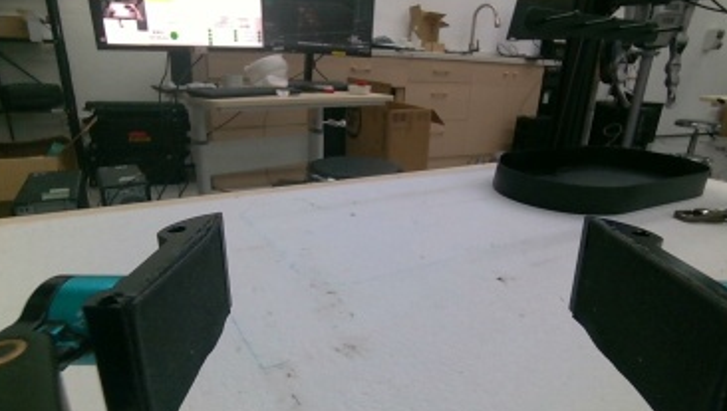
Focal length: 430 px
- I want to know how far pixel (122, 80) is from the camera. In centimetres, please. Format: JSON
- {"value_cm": 266.3}
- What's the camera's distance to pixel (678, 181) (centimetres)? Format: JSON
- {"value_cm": 46.1}
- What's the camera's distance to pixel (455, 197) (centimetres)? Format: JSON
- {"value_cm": 48.9}
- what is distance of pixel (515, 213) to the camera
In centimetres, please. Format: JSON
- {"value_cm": 44.3}
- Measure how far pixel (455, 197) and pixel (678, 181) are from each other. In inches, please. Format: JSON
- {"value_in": 9.2}
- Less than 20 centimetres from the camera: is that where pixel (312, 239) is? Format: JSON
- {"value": false}
